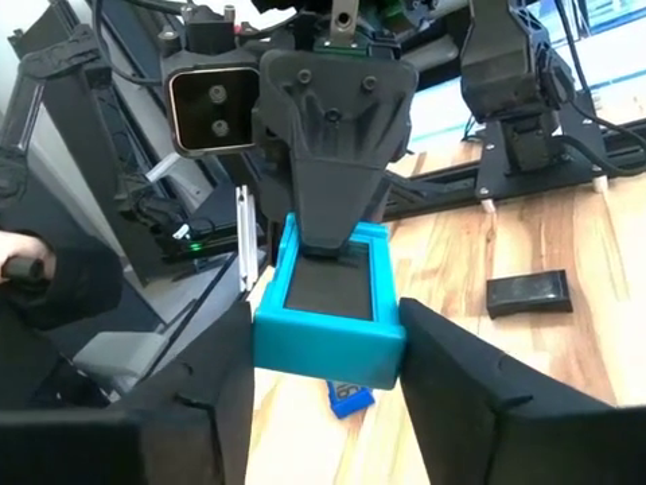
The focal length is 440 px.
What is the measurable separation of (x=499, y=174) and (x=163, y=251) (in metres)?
0.59

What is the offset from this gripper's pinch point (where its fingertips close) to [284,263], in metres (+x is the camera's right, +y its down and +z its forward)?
(-0.013, -0.013, 0.009)

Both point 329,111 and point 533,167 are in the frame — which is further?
point 533,167

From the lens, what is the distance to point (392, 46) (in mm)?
173

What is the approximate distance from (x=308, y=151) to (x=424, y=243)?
0.38m

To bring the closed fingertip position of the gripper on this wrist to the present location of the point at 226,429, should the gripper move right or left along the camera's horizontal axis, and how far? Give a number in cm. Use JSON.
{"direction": "left", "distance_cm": 1.8}

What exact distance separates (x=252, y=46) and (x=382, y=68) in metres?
0.07

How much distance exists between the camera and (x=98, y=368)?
2.728 ft

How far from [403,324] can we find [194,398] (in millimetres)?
52

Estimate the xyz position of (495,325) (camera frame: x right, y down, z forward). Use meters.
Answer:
(0.142, 0.069, 0.371)

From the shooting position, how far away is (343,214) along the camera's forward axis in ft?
0.45

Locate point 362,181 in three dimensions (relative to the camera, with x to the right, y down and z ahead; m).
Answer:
(0.013, -0.020, 0.146)

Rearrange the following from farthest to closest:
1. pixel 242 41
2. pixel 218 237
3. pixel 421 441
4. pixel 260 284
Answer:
pixel 218 237 > pixel 260 284 > pixel 242 41 > pixel 421 441

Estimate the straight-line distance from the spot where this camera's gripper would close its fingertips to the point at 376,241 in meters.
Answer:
0.04

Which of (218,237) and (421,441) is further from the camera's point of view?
(218,237)

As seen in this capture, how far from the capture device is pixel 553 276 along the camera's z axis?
1.197ft

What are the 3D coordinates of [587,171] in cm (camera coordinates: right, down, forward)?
(26.1, -7.0, 44.9)

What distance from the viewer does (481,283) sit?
41.8 cm

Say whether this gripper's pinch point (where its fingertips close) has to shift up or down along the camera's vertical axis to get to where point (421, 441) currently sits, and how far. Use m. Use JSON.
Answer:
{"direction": "down", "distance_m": 0.021}

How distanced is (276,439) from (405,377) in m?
0.31

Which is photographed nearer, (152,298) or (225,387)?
(225,387)

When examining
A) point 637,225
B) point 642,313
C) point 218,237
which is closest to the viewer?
point 642,313

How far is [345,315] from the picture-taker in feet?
0.33

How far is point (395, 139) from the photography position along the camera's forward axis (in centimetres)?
16.0

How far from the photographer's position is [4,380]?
25.53 inches

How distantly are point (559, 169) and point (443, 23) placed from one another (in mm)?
617

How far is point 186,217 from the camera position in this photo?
81.1 centimetres
